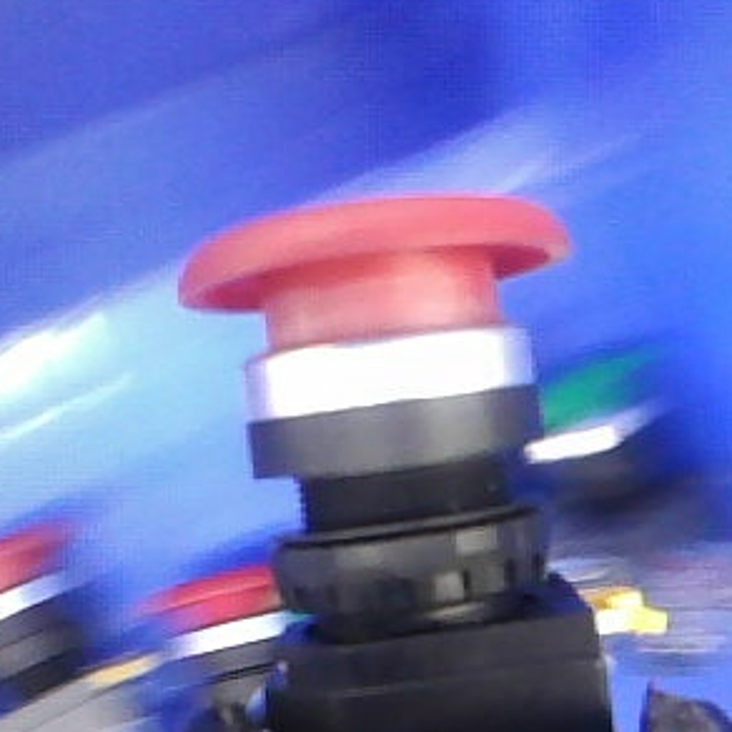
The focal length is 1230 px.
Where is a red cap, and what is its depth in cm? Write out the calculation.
Pixel: (402, 264)
Edge pixels: (180, 292), (569, 245)
Apparent size = √((569 − 180)² + (292 − 245)²) = 392 px
True size ≈ 3.6 cm
Distance from the camera = focal length × true size / apparent size = 1230 × 3.6 / 392 = 11.3 cm
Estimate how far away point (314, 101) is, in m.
0.354
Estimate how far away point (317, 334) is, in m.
0.107
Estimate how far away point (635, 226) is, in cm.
26.9
